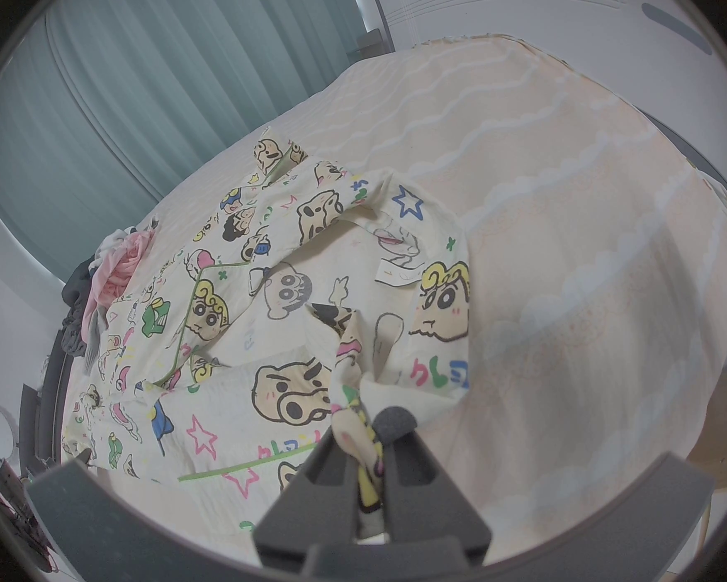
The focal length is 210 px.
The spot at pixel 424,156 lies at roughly 178 millimeters from the camera.
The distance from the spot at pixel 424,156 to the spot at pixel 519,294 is 155 millimeters.
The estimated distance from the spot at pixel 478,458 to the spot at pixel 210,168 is 1083 millimeters.
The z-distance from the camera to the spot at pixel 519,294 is 93 millimeters.
